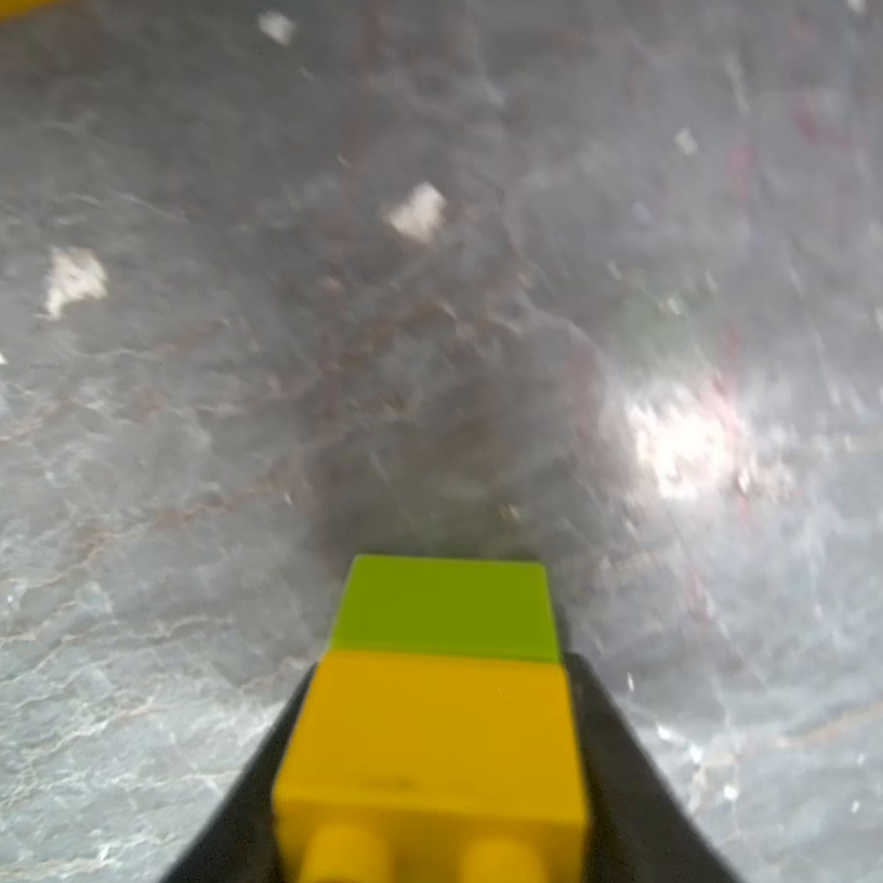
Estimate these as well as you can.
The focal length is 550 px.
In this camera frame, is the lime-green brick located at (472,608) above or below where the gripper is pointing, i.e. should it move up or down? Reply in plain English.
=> The gripper should go up.
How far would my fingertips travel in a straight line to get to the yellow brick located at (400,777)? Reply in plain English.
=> 3.8 centimeters.
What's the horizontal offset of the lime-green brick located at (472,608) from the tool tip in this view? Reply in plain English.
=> About 0.4 centimeters to the right, I think.
